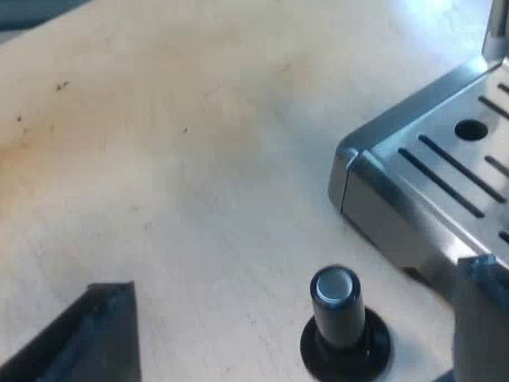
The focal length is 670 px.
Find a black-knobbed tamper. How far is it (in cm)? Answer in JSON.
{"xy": [342, 328], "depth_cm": 34.0}
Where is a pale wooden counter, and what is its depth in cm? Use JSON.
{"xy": [143, 135], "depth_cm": 52.7}
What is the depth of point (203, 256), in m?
0.441
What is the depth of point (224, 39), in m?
0.594
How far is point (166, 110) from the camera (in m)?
0.543
